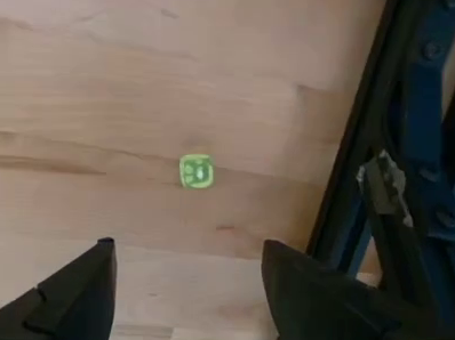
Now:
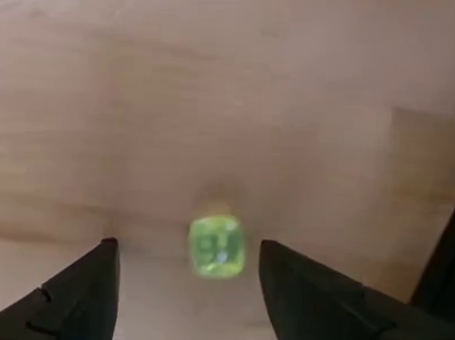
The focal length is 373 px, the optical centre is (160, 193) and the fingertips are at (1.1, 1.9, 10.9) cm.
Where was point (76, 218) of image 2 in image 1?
[110, 157]
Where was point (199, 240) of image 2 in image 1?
[185, 168]
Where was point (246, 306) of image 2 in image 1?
[217, 213]
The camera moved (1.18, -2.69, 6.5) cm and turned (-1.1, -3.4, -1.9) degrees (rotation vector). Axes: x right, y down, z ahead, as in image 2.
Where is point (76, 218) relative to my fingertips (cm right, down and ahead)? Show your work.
In image 1: (110, 157)
Lens distortion: small
Without the rotation = (110, 157) rotated by (1.1, 3.4, 1.9) degrees = (134, 149)
Shift in y = 149 − 218 = -69 px
Pixels from centre = 149 − 193 = -44 px
Depth = (focal length × move down − pixels from centre × move ahead) / shift = (373 × (-2.69) − (-44) × 6.5) / (-69) = (-1003.37 − (-286)) / (-69) = -717.37 / (-69) = 10.4 cm
Right of the camera = (x − centre x) × depth / focal length = (76 − 160) × 10.4 / 373 = -2.3 cm
Down from the camera = (y − centre y) × depth / focal length = (218 − 193) × 10.4 / 373 = 0.7 cm
Offset = (right, down, depth) − fingertips = (-2.3, 0.7, 10.4) − (1.1, 1.9, 10.9) = (-3.4, -1.2, -0.5) cm
Between the fingers? maybe
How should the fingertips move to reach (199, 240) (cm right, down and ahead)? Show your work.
In image 1: (185, 168)
Lens distortion: small
Without the rotation = (185, 168) rotated by (1.1, 3.4, 1.9) degrees = (208, 162)
Shift in y = 162 − 240 = -78 px
Pixels from centre = 162 − 193 = -31 px
Depth = (focal length × move down − pixels from centre × move ahead) / shift = (373 × (-2.69) − (-31) × 6.5) / (-78) = (-1003.37 − (-201.5)) / (-78) = -801.87 / (-78) = 10.3 cm
Right of the camera = (x − centre x) × depth / focal length = (199 − 160) × 10.3 / 373 = 1.1 cm
Down from the camera = (y − centre y) × depth / focal length = (240 − 193) × 10.3 / 373 = 1.3 cm
Offset = (right, down, depth) − fingertips = (1.1, 1.3, 10.3) − (1.1, 1.9, 10.9) = (0.0, -0.6, -0.6) cm
Between the fingers? yes
